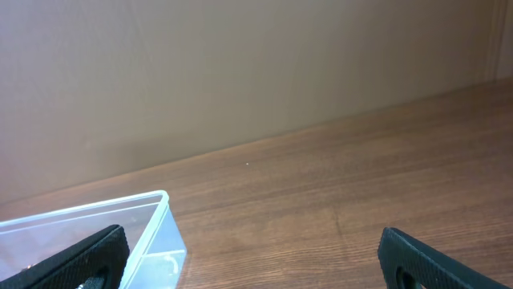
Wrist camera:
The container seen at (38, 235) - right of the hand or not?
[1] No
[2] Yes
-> 1
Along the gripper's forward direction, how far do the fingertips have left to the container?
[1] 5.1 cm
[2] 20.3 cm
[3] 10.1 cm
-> 2
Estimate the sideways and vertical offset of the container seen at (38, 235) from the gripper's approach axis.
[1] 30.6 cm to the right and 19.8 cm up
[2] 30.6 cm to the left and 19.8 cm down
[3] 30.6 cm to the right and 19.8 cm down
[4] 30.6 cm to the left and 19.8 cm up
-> 2
